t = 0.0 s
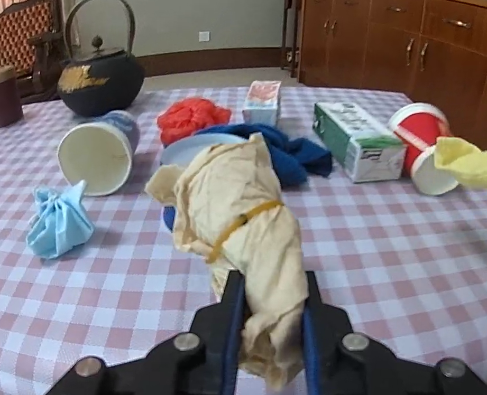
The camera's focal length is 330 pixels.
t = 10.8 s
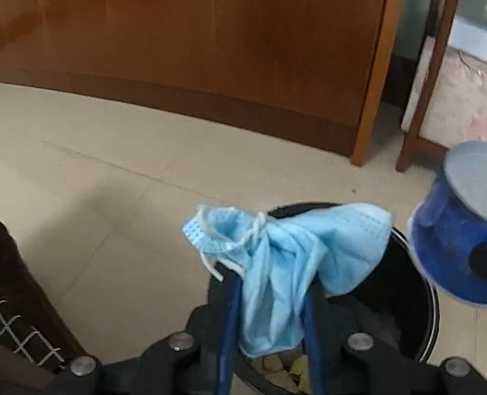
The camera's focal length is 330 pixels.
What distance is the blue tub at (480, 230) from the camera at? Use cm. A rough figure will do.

11 cm

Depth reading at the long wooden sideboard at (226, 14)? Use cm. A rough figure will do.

67 cm

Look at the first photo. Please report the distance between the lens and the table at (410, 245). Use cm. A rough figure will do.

22 cm

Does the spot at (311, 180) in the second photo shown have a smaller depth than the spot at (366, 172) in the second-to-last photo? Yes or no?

No

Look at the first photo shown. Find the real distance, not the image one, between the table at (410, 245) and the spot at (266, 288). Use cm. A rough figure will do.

16 cm

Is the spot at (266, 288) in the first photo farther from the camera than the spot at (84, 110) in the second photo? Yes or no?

No

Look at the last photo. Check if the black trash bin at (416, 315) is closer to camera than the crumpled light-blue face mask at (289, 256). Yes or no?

No

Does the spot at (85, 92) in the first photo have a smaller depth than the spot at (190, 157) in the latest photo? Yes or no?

Yes

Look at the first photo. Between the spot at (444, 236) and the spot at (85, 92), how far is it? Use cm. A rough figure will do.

47 cm

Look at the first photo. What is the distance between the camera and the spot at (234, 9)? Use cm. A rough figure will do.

230 cm

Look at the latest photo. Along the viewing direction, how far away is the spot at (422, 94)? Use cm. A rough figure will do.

63 cm

